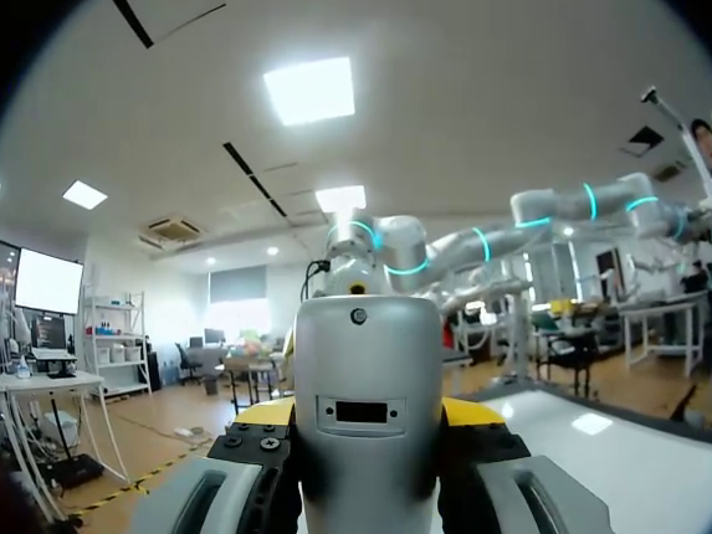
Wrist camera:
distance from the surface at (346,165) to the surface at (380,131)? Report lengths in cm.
Around 63.2 centimetres.
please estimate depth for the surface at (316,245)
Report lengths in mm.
I'd estimate 4775 millimetres.
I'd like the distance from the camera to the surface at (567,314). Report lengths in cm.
348.2 centimetres, roughly.
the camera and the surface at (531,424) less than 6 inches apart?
Nope
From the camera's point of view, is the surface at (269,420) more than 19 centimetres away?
Nope
